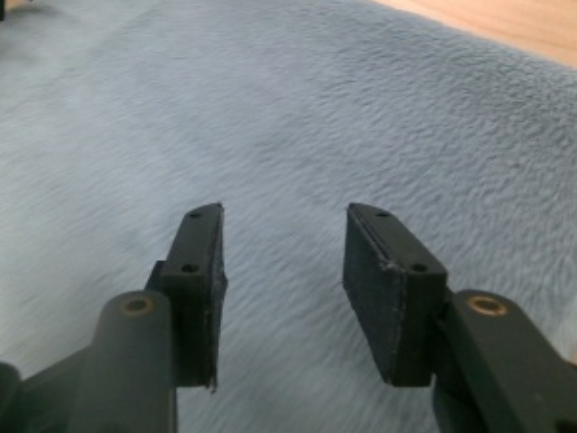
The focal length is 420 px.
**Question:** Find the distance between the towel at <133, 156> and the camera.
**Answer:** 19.3 cm.

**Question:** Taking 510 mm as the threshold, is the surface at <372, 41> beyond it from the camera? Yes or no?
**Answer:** No.

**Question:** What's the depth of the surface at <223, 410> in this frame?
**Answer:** 12.9 cm.

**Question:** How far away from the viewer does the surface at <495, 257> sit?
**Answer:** 14.4 cm.

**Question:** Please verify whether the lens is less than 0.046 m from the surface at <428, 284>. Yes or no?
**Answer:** No.

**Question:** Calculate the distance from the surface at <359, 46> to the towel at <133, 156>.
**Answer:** 12.4 cm.

